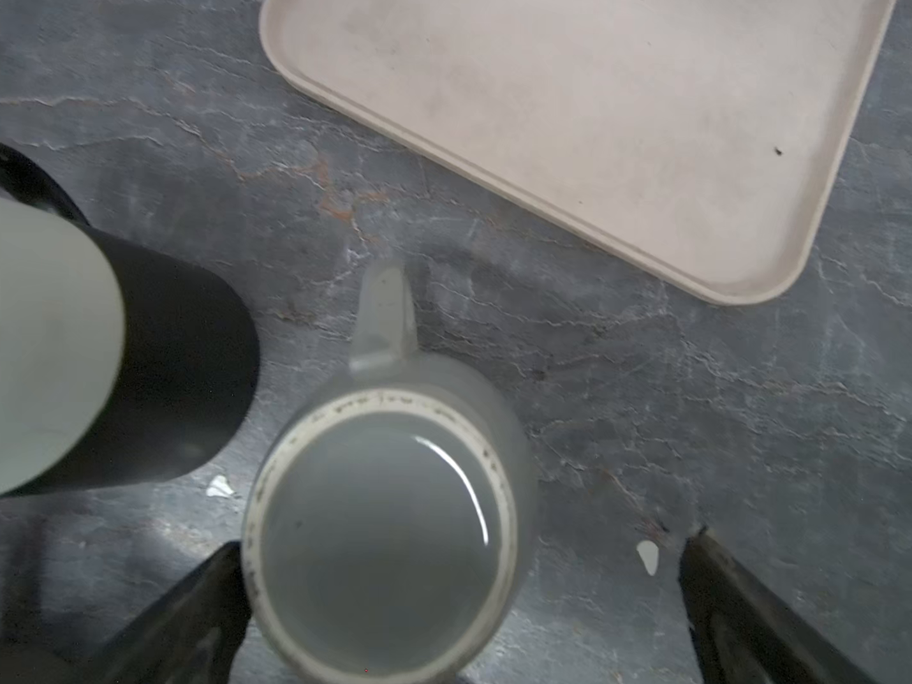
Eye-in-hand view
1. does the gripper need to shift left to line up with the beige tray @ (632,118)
no
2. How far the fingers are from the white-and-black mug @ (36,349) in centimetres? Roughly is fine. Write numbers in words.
ten centimetres
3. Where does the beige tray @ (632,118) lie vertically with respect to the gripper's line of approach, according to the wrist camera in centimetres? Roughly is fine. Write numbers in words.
up seven centimetres
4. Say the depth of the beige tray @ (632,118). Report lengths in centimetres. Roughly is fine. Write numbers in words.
twenty-one centimetres
